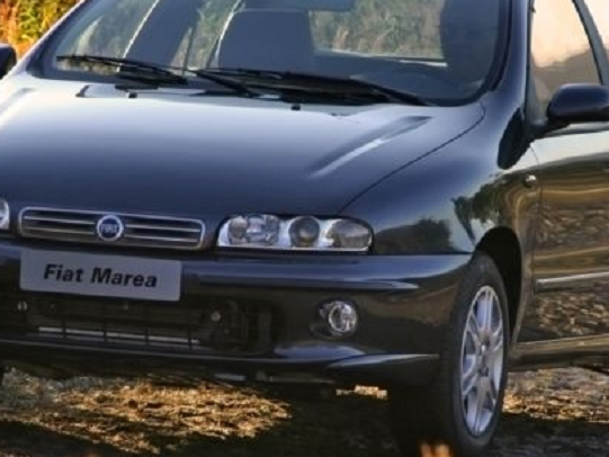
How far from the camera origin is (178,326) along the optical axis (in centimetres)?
1722

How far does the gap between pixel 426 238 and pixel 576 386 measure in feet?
22.0

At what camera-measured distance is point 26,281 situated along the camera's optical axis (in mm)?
17361

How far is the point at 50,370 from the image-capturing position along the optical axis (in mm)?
17718

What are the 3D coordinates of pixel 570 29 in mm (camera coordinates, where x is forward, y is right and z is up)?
(21053, 884, 661)

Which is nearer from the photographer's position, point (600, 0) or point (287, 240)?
point (287, 240)

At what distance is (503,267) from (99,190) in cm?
223

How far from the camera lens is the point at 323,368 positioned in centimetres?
1731

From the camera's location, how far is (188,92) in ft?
62.7

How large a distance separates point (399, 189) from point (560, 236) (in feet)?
7.49

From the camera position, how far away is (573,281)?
65.8ft

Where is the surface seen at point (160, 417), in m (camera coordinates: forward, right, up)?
(20.34, -0.46, -0.61)

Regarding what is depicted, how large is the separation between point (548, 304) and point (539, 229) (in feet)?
1.09

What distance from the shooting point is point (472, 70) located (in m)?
19.6

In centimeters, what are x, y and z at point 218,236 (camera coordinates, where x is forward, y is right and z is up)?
(1714, -23, -2)

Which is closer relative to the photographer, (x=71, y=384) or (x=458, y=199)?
(x=458, y=199)

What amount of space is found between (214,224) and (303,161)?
1.74 ft

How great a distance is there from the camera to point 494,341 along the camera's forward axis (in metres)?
18.7

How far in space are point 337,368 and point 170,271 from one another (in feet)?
1.92

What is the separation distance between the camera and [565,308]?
19965 mm
